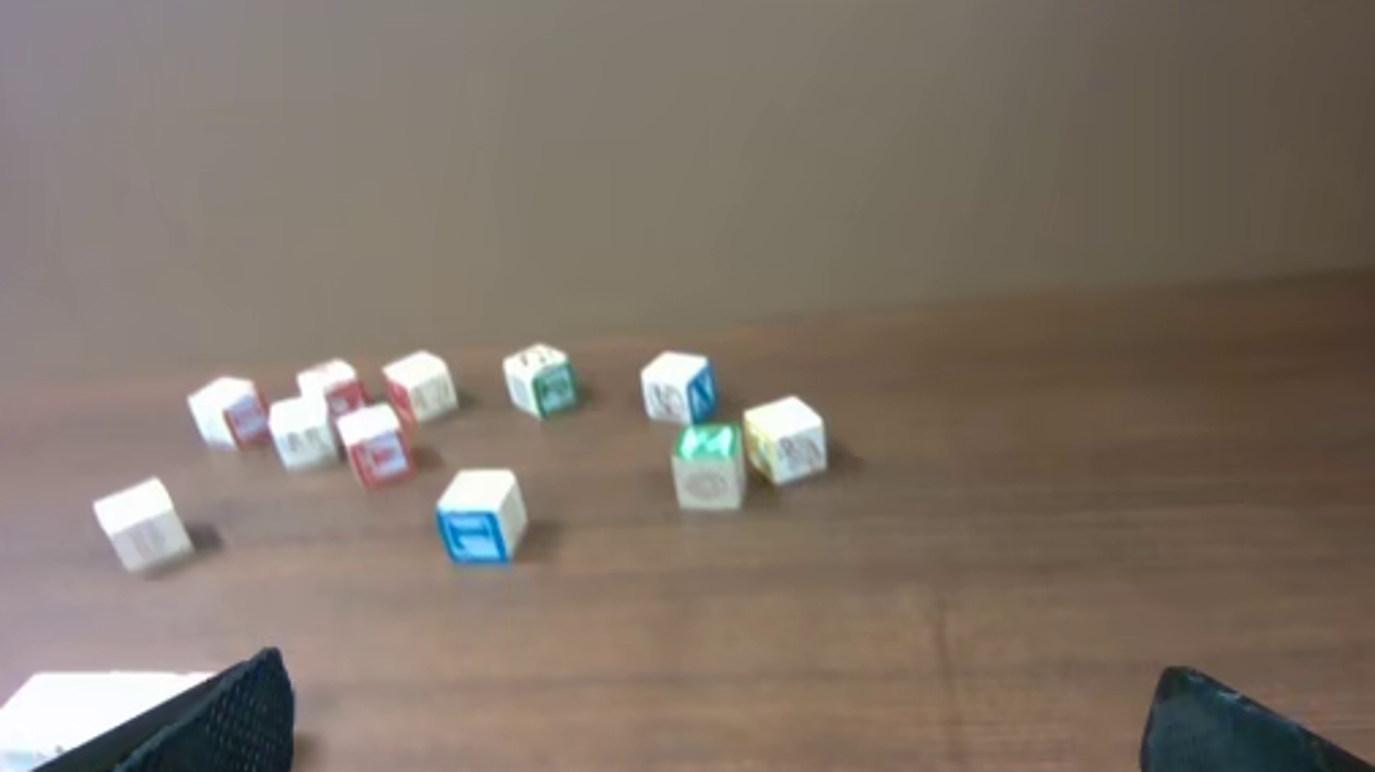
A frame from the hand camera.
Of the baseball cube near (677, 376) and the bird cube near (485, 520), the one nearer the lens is the bird cube.
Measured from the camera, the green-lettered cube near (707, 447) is 0.426 m away.
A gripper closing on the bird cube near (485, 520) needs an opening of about 0.041 m.
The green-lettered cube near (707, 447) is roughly 0.034 m across.
